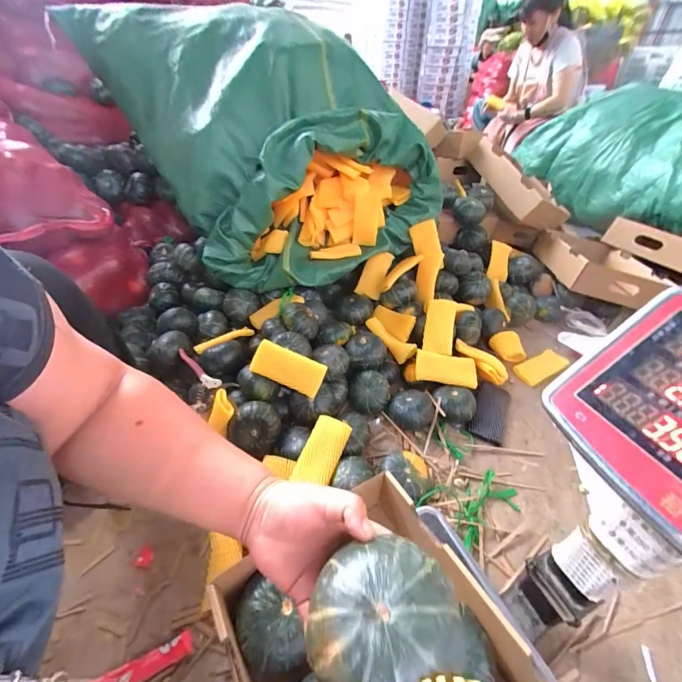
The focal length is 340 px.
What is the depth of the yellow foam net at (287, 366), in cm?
68.0
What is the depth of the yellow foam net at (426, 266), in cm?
93.5
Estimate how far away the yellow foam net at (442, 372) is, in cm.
77.1
